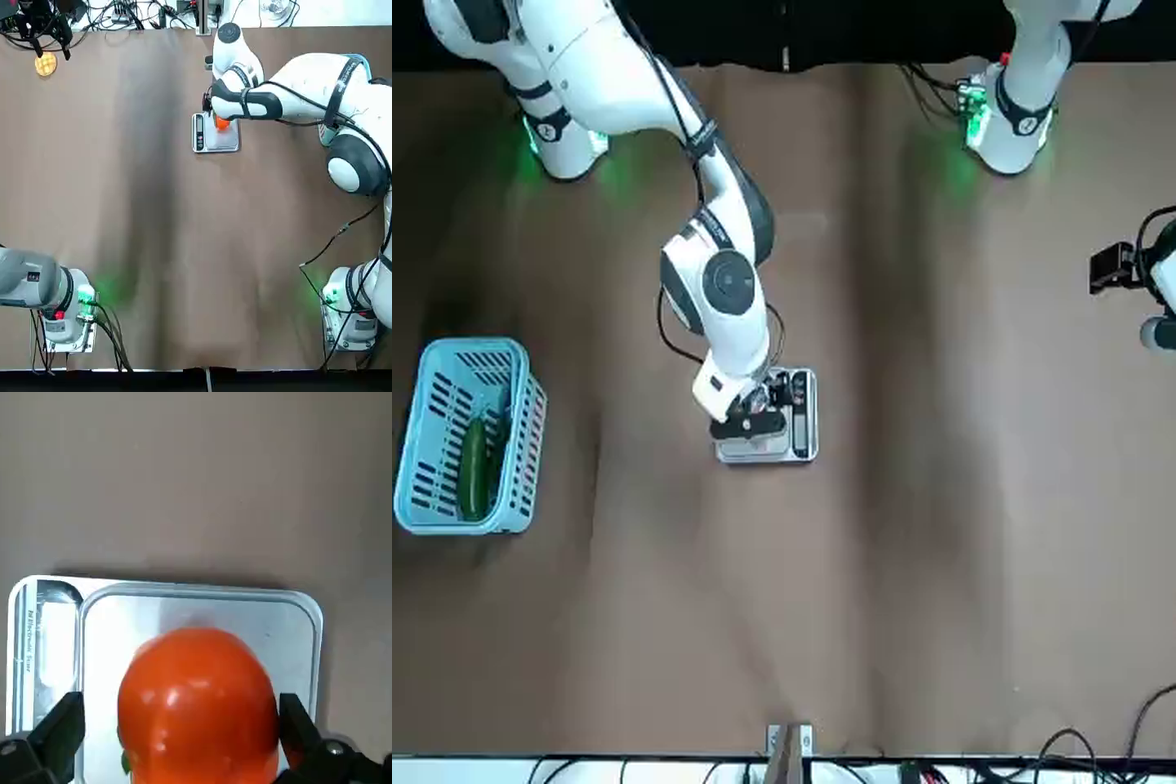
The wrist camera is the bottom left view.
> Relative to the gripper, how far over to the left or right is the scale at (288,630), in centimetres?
6.2 centimetres right
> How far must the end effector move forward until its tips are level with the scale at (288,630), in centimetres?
5.2 centimetres
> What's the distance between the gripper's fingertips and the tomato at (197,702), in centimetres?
3.5 centimetres
